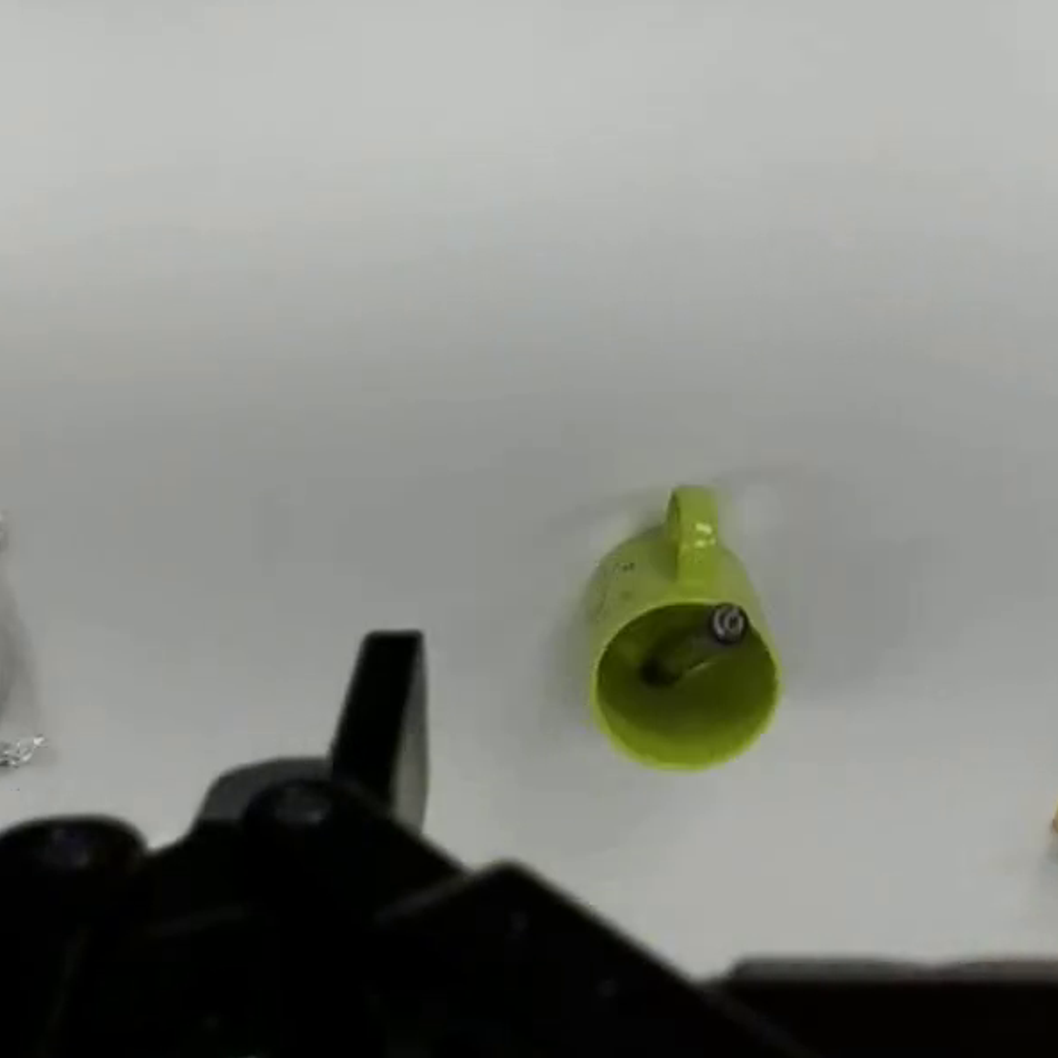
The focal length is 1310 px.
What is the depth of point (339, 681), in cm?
68.6
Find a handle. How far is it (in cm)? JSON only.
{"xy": [697, 529], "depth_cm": 58.2}
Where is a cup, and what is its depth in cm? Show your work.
Location: (702, 718)
Edges: (634, 534), (711, 767)
Apparent span = sqrt((711 - 634)^2 + (767 - 534)^2) = 245 px
True span: about 11.6 cm
Depth = focal length * true span / apparent span = 1310 * 11.6 / 245 = 62.0 cm
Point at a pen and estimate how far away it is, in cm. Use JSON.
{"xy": [725, 626], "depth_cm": 54.8}
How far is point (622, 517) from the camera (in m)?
0.65
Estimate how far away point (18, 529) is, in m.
0.66
